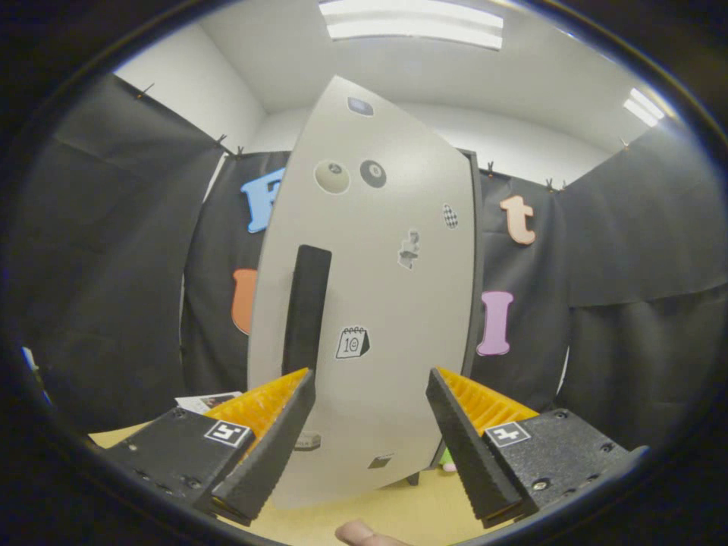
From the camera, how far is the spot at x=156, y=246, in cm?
75.7 cm
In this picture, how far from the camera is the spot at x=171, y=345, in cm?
80.6 cm
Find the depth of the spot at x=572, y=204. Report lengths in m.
0.928 m
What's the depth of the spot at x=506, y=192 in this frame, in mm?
1086 mm
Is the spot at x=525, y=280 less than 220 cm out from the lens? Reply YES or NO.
YES
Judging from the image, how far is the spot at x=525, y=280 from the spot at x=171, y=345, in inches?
65.1 in
